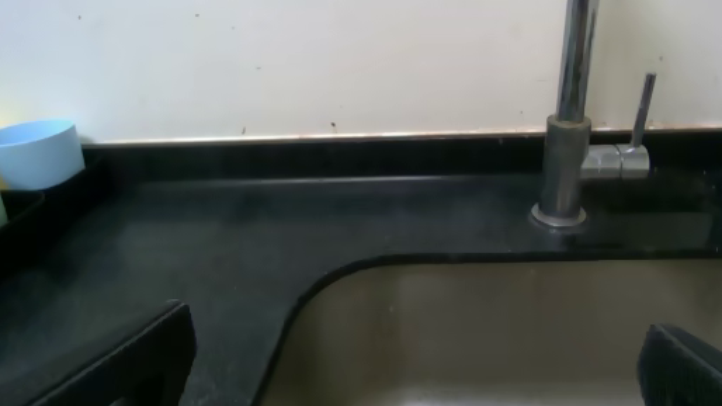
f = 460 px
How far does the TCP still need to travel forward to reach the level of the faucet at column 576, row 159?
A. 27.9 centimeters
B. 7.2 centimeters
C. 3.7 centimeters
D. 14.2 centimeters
A. 27.9 centimeters
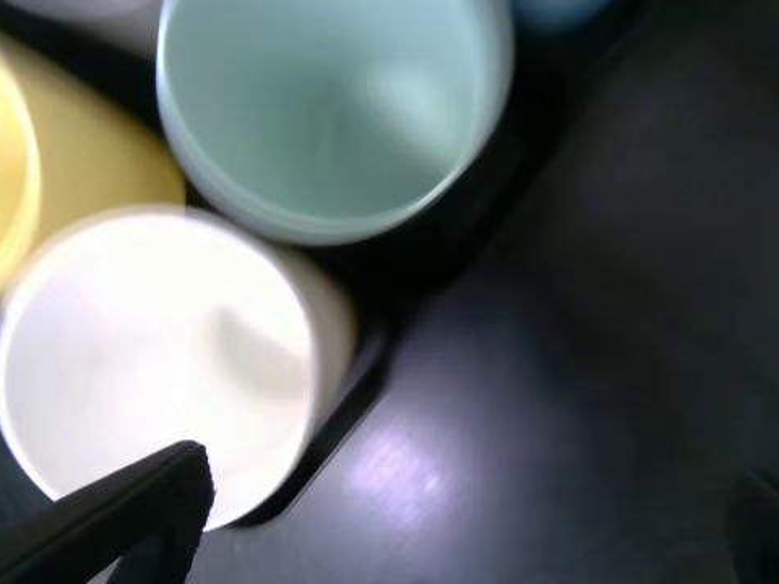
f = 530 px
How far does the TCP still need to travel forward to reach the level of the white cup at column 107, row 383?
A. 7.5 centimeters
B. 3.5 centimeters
B. 3.5 centimeters
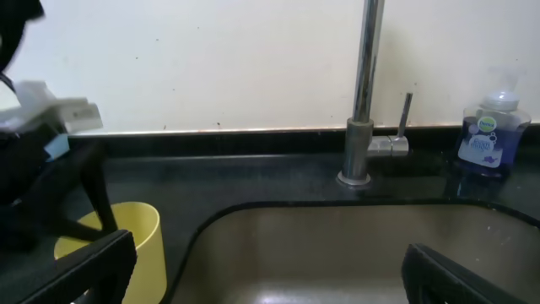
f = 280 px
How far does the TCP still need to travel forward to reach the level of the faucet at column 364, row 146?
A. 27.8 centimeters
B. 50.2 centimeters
A. 27.8 centimeters
